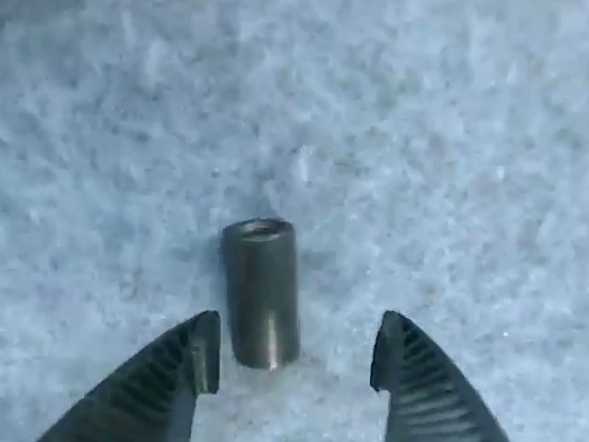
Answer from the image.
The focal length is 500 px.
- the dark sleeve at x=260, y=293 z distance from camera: 125 millimeters
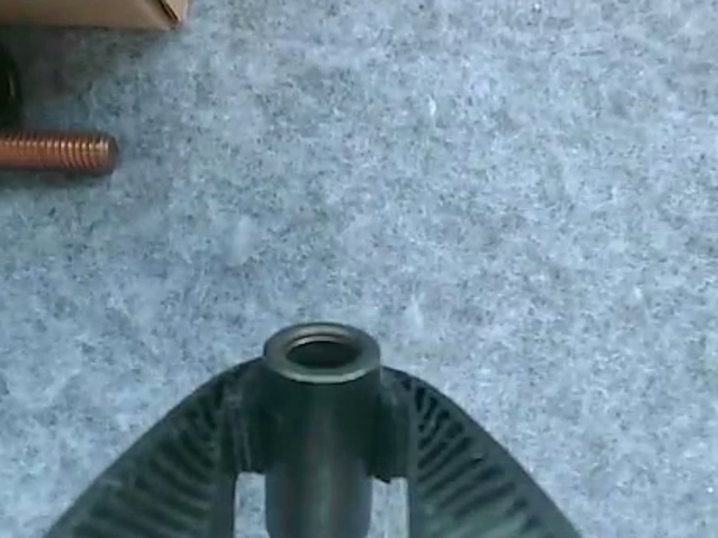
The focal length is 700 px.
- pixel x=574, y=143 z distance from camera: 163 millimeters
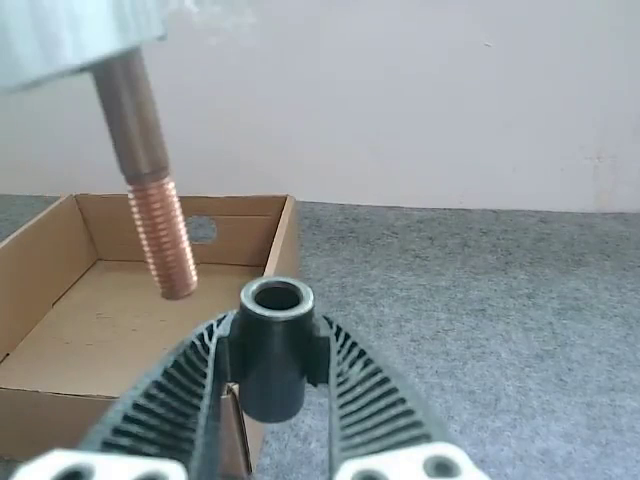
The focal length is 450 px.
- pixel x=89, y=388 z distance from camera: 284 millimeters
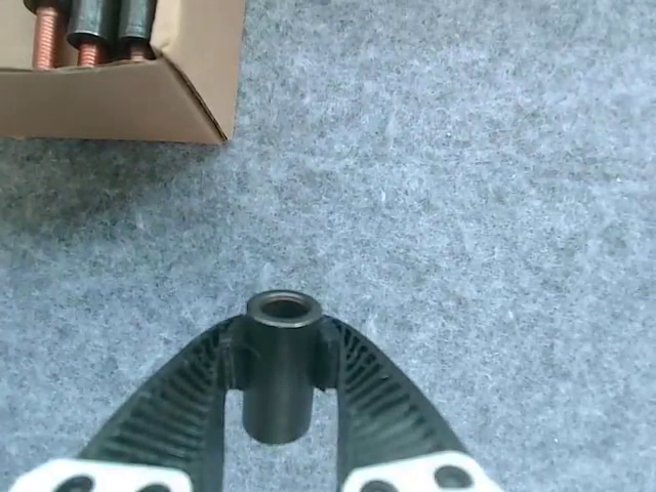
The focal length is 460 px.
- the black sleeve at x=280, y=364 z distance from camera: 110 millimeters
